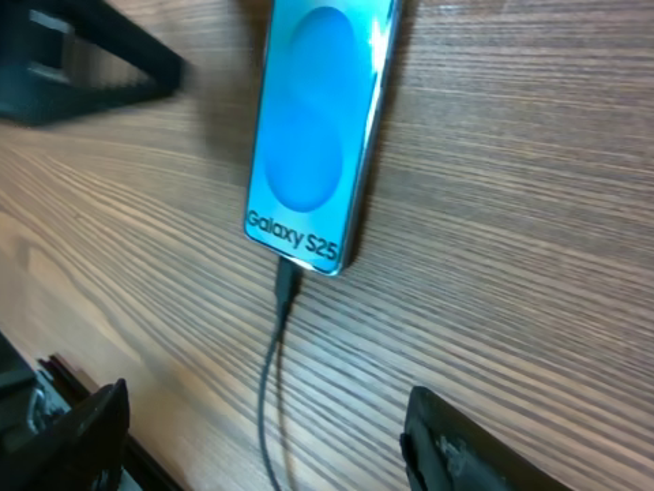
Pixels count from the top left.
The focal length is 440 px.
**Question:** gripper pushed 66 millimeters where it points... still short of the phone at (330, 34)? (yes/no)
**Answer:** Yes

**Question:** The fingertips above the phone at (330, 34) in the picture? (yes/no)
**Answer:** No

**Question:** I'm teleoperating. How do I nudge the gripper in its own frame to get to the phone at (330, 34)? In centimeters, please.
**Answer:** right 2.8, then up 7.4, then forward 14.7

